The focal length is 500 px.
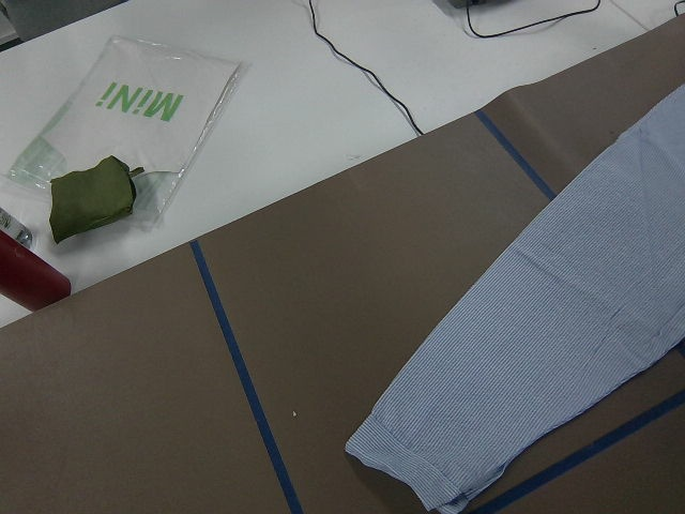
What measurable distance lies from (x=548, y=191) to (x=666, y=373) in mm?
229

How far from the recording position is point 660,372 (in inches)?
18.83

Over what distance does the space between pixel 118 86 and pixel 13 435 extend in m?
0.623

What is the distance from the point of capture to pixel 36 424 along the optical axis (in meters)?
0.517

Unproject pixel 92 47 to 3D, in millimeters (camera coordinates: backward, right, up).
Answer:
(-947, -478, 405)

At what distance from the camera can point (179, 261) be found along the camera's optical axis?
1.938 ft

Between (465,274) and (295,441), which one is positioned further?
(465,274)

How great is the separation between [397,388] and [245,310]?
187 mm

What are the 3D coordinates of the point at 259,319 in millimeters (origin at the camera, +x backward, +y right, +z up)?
(-546, -92, -65)

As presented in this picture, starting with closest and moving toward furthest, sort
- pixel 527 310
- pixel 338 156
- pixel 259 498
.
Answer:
pixel 259 498 < pixel 527 310 < pixel 338 156

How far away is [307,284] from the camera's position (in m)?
0.560

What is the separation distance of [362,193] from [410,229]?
3.08 inches

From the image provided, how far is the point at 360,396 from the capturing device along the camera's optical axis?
1.629 ft

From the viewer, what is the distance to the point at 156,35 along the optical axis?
946mm

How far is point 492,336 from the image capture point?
506mm

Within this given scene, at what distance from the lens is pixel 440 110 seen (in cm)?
79.7

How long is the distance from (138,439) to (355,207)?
34.4 centimetres

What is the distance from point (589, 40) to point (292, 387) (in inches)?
29.87

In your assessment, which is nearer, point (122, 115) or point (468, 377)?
point (468, 377)

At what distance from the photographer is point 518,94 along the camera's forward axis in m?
0.652

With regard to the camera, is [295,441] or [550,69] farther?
[550,69]

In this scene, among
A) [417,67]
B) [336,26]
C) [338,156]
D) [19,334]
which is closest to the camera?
[19,334]

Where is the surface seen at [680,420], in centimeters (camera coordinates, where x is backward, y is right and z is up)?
(-45.6, 31.1, -14.8)
